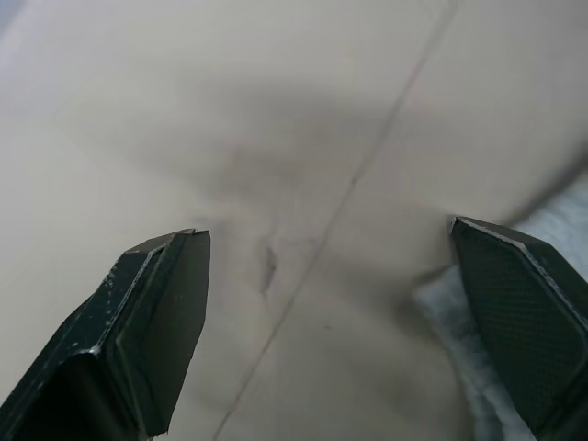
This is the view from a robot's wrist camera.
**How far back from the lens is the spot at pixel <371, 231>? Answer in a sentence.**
In this image, the depth of the spot at pixel <371, 231> is roughly 10.6 centimetres.

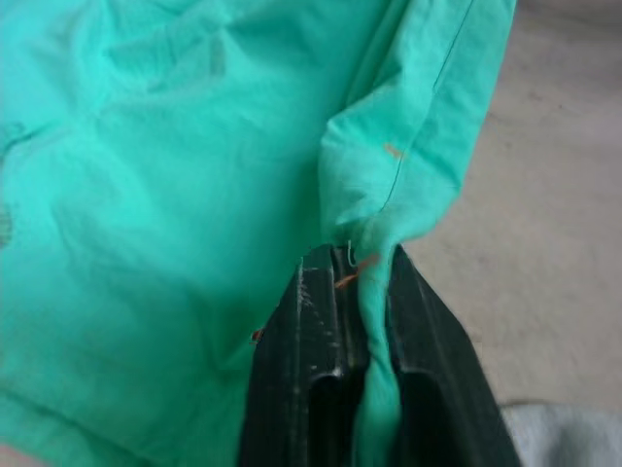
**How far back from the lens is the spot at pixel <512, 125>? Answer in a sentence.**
In this image, the depth of the spot at pixel <512, 125> is roughly 23.8 centimetres.

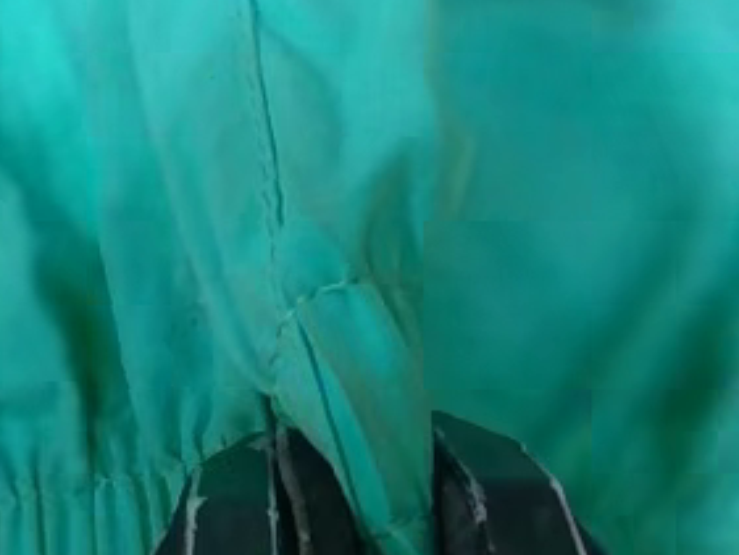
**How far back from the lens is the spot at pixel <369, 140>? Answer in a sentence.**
In this image, the depth of the spot at pixel <369, 140> is roughly 9.9 centimetres.

